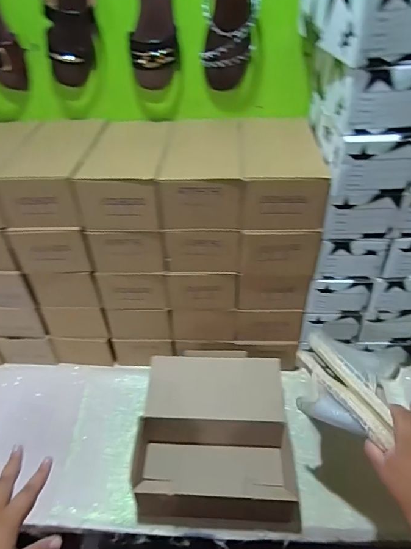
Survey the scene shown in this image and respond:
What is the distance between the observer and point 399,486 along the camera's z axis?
485 millimetres

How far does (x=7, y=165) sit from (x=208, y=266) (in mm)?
404

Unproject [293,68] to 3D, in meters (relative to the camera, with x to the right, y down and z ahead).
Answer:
(0.169, -0.399, 0.780)

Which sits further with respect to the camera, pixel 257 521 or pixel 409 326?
pixel 409 326

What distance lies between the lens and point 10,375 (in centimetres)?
94.9

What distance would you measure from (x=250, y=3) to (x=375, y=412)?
2.307 ft

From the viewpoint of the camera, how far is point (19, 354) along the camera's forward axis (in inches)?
37.81

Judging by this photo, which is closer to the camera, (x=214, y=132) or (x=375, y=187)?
(x=375, y=187)

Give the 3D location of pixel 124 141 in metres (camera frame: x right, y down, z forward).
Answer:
(-0.161, -0.260, 0.776)

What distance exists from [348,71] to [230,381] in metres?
0.572

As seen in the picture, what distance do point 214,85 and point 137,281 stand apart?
417 millimetres

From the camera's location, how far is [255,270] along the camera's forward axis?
75.2cm

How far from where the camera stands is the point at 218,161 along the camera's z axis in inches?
27.11

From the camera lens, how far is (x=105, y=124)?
2.799 feet

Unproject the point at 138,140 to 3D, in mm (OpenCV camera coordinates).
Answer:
(-133, -263, 777)

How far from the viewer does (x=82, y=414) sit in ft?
2.854

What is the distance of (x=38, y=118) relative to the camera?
2.866 ft

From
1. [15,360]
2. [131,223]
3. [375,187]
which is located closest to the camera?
[375,187]

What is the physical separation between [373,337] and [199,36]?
0.710m

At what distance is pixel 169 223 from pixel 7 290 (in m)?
0.391

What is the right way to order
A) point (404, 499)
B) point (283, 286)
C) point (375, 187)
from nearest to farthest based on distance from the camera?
point (404, 499)
point (375, 187)
point (283, 286)

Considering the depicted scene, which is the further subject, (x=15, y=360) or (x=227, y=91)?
(x=15, y=360)

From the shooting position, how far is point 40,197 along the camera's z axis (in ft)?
2.207
